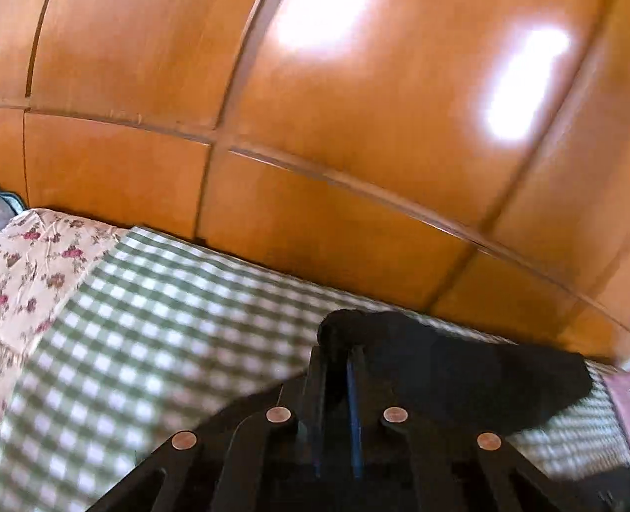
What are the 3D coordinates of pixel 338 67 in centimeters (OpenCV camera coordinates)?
(2.3, -22.3, 31.0)

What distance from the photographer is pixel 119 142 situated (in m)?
0.354

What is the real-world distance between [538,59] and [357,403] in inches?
18.02

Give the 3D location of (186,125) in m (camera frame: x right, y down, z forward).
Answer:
(-0.171, -0.172, 0.349)

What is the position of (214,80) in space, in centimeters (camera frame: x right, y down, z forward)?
(-12.7, -21.7, 31.9)

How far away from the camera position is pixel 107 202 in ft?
1.322

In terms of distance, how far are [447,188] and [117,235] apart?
1.563ft

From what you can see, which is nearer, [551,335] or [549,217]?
[549,217]

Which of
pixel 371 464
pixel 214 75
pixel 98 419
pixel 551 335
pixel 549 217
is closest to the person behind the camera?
pixel 371 464

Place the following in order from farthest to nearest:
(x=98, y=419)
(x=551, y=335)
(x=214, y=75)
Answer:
(x=551, y=335)
(x=214, y=75)
(x=98, y=419)

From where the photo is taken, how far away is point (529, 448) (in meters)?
0.292

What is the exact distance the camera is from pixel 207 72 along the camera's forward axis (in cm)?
31.2

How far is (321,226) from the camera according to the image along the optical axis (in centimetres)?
43.0

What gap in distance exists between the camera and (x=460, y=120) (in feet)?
1.096

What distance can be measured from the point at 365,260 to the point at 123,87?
44.5 cm

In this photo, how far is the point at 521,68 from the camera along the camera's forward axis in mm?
276

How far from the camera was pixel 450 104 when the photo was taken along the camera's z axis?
0.324 metres

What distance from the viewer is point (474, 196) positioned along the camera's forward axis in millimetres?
392

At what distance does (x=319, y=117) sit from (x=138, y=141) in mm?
254

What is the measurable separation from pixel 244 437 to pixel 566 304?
0.740 meters

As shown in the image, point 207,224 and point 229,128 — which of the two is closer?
point 229,128

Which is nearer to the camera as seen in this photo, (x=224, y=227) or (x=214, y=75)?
(x=214, y=75)

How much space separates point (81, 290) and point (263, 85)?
1.064 ft
